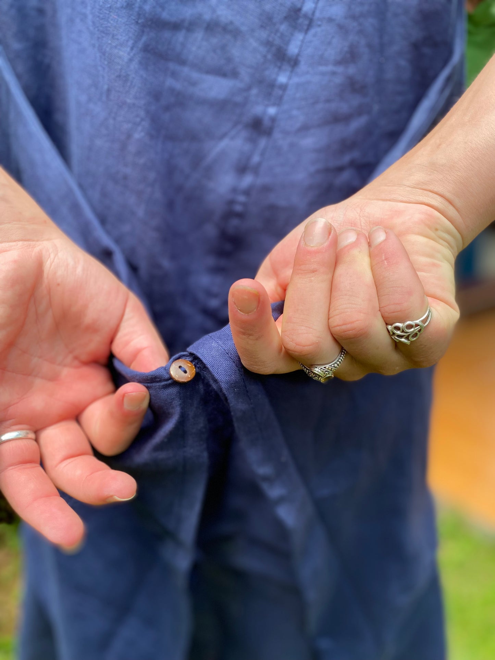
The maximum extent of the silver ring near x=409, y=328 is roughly 0.02 meters.
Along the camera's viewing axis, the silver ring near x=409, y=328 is 0.31 meters out.
